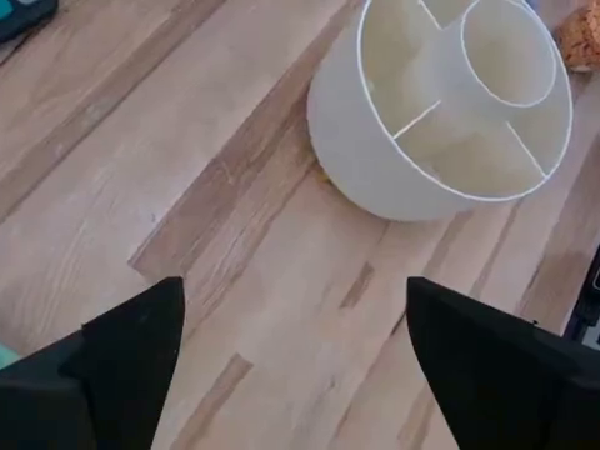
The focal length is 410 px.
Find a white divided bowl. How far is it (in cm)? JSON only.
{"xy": [445, 101], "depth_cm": 22.2}
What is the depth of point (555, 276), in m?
0.354
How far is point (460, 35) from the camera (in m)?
0.209
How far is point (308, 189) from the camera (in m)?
0.297
